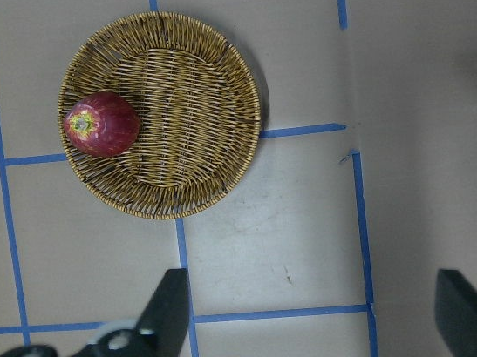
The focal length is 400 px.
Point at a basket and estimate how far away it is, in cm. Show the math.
Position in the image: (187, 82)
Endpoints: (159, 12), (159, 218)
Span in pixels = 218 - 12 = 206 px
Actual span: about 25.0 cm
Distance = focal length * actual span / span in pixels = 400 * 25.0 / 206 = 48.5 cm
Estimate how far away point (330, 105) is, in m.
0.513
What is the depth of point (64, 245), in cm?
54.7
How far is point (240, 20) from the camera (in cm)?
51.6
